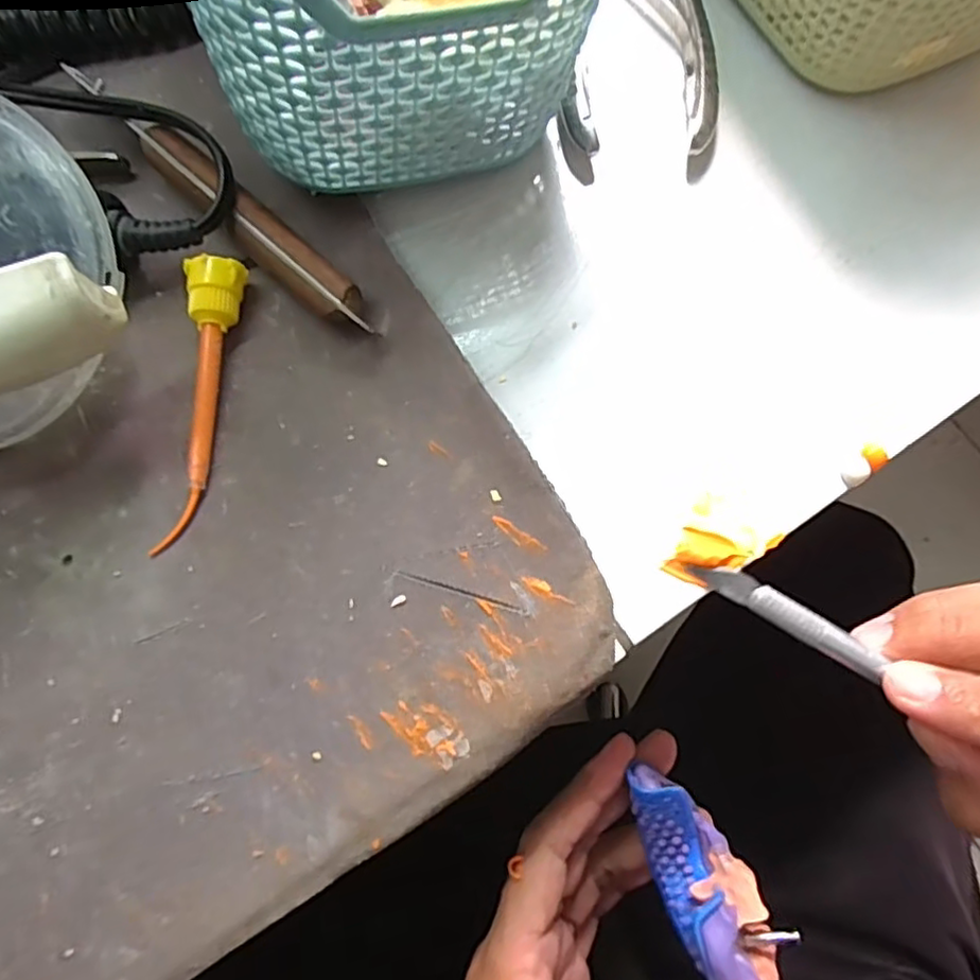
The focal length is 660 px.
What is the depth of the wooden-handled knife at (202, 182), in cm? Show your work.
Edge pixels: (81, 72), (372, 334)
Actual size parallel to the image plane ≈ 12.7 cm
Size in the image = sqrt((372 - 81)^2 + (334 - 72)^2) = 392 px
Distance = focal length * actual size / size in the image = 660 * 12.7 / 392 = 21.4 cm
